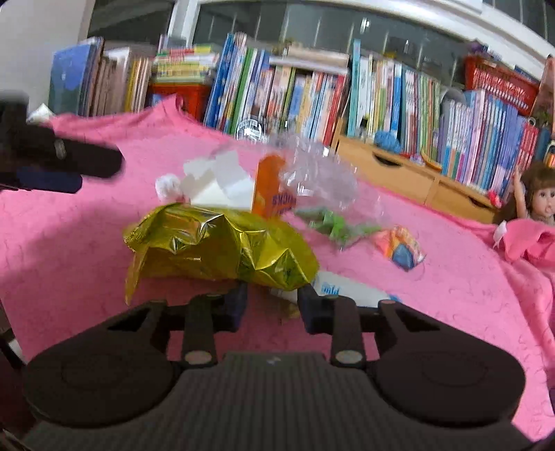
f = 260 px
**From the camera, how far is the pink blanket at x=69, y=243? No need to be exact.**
19 centimeters

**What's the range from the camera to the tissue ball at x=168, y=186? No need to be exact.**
28 centimeters

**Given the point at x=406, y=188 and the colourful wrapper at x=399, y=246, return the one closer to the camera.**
The colourful wrapper at x=399, y=246

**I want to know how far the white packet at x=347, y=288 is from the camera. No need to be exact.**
20 centimeters

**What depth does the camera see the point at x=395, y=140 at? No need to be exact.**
51 centimeters

